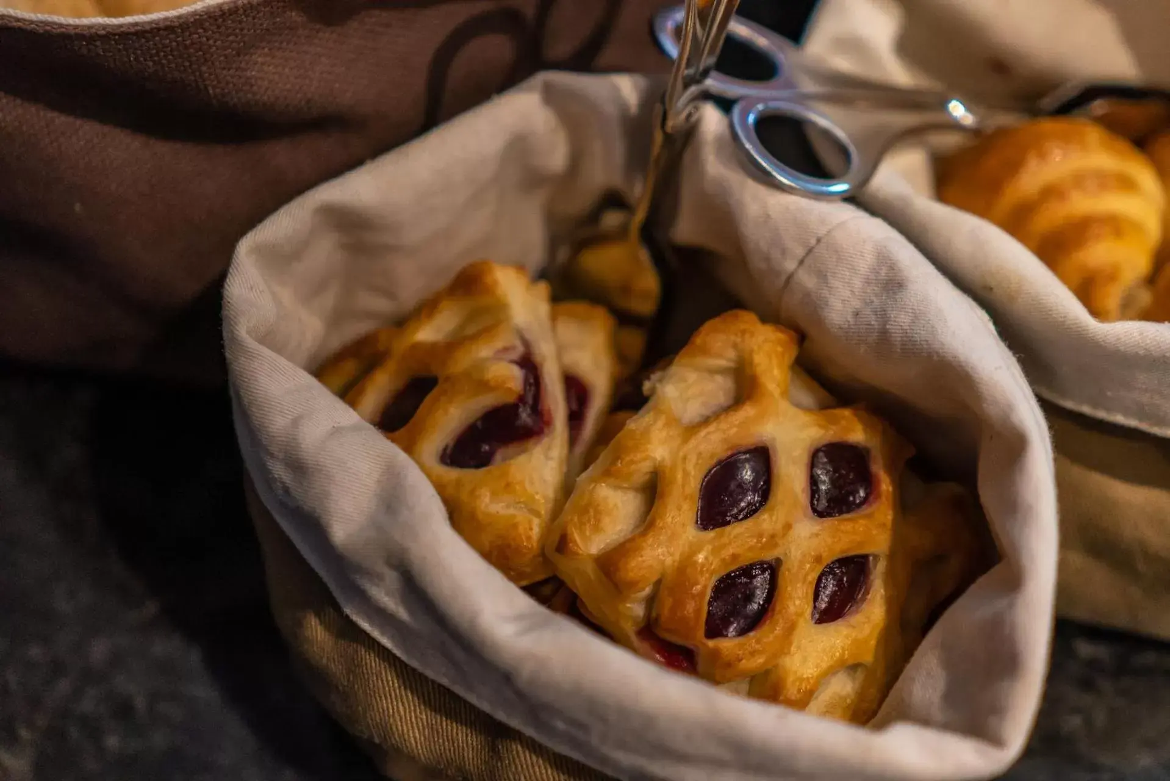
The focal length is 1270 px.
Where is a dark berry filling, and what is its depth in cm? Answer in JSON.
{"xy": [499, 425], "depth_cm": 34.0}
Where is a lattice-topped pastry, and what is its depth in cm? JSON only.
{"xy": [759, 533], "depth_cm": 31.6}
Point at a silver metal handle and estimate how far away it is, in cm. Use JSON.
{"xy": [785, 171], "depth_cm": 36.0}
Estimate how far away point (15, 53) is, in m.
0.32
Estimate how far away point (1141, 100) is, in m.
0.41
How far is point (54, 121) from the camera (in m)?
0.33
